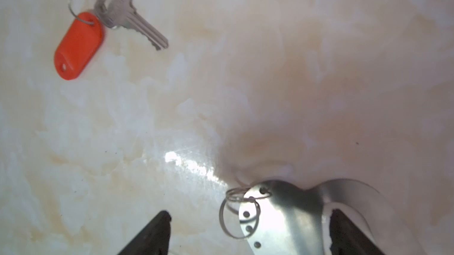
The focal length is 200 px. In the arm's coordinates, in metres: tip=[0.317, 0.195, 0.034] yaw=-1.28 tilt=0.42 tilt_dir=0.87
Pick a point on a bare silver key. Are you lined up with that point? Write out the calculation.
Bare silver key: pixel (118, 14)
Spot straight below the gripper: (256, 194)
Gap right in the picture ~ -0.086 m
Gap up in the picture ~ 0.100 m
Picture right, in the arm's axes = (cos(yaw), sin(yaw)) = (cos(-1.28), sin(-1.28)) = (0.287, -0.958)
Picture up, in the arm's axes = (-sin(yaw), cos(yaw)) = (0.958, 0.287)
Move = gap right * picture right + gap up * picture up = -0.086 * (0.287, -0.958) + 0.100 * (0.958, 0.287) = (0.071, 0.111) m
Target = tip + move = (0.317, 0.195) + (0.071, 0.111) = (0.388, 0.306) m
Distance to move = sqrt(0.071**2 + 0.111**2) = 0.132 m
Lined up (within 0.02 m)? 0.132 >= 0.02, so no
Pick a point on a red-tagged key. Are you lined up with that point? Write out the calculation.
Red-tagged key: pixel (82, 40)
Spot straight below the gripper: (256, 194)
Gap right in the picture ~ -0.113 m
Gap up in the picture ~ 0.086 m
Picture right, in the arm's axes = (cos(yaw), sin(yaw)) = (cos(-1.28), sin(-1.28)) = (0.287, -0.958)
Picture up, in the arm's axes = (-sin(yaw), cos(yaw)) = (0.958, 0.287)
Move = gap right * picture right + gap up * picture up = -0.113 * (0.287, -0.958) + 0.086 * (0.958, 0.287) = (0.050, 0.133) m
Target = tip + move = (0.317, 0.195) + (0.050, 0.133) = (0.367, 0.328) m
Distance to move = sqrt(0.050**2 + 0.133**2) = 0.142 m
Lined up (within 0.02 m)? 0.142 >= 0.02, so no
